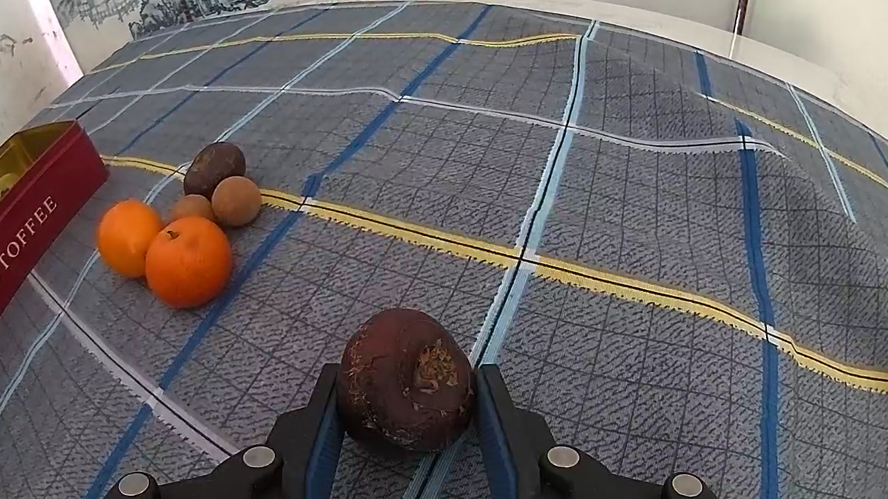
- the dark brown fruit physical width: 35 mm.
- depth order the dark brown fruit vs the cloth - farther: The cloth.
